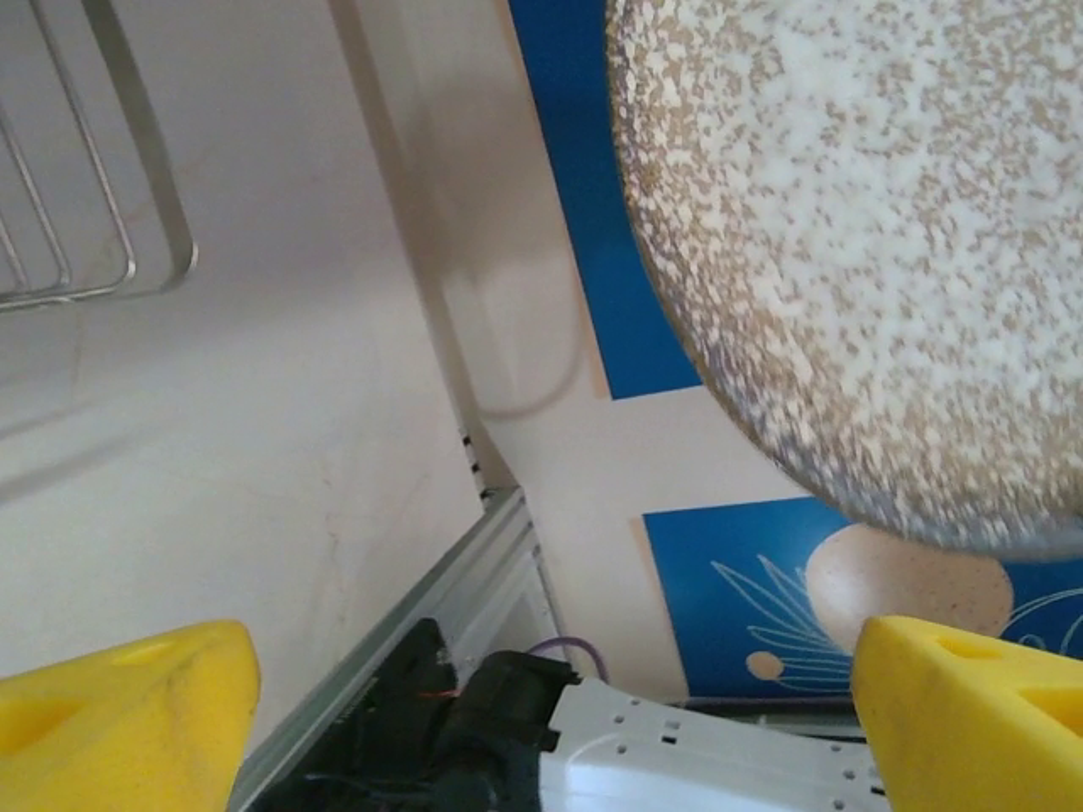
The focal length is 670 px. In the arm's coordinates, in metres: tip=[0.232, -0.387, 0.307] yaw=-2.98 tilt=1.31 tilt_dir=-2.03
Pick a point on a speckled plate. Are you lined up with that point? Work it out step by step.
Speckled plate: at (863, 252)
Spot straight below the gripper: left of the image
Error right in the image ≈ 0.082 m
Error up in the image ≈ 0.109 m
Image right, in the arm's axes = (cos(yaw), sin(yaw)) = (cos(-2.98), sin(-2.98)) = (-0.987, -0.161)
Image up, in the arm's axes = (-sin(yaw), cos(yaw)) = (0.161, -0.987)
Move = error right × image right + error up × image up = 0.082 × (-0.987, -0.161) + 0.109 × (0.161, -0.987) = (-0.063, -0.121) m
Target = tip + move = (0.232, -0.387) + (-0.063, -0.121) = (0.169, -0.508) m
Distance to move = √((-0.063)² + (-0.121)²) = 0.136 m
Lined up (within 0.02 m)? 0.136 ≥ 0.02, so no
